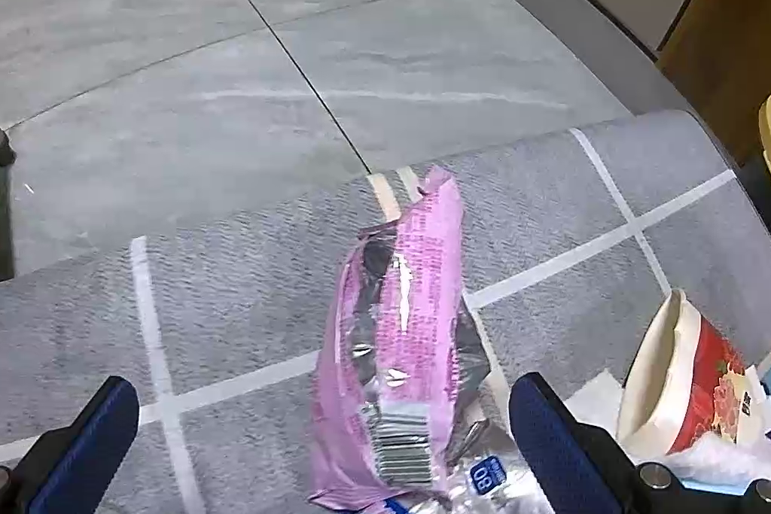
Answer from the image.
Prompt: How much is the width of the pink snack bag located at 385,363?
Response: 4.0 cm.

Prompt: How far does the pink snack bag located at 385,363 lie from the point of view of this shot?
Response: 13.7 cm.

